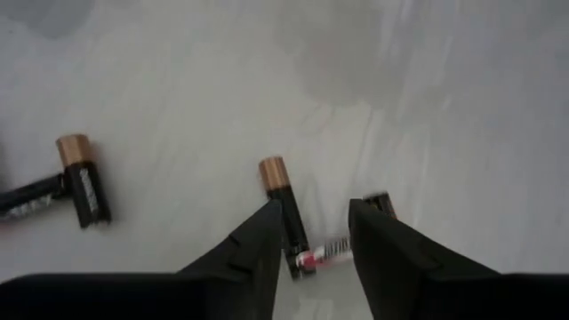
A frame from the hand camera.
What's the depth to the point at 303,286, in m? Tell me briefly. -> 0.154 m or so.
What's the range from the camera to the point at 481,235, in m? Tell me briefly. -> Roughly 0.169 m from the viewpoint.
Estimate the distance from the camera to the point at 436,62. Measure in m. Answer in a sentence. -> It's about 0.193 m away.
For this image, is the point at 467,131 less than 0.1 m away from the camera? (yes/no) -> No
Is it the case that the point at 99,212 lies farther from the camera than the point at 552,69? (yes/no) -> No
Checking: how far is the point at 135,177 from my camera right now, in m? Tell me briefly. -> 0.159 m, roughly.
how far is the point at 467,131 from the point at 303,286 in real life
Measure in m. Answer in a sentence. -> They're about 0.141 m apart.
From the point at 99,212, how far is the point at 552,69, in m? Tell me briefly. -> Estimated: 0.300 m.
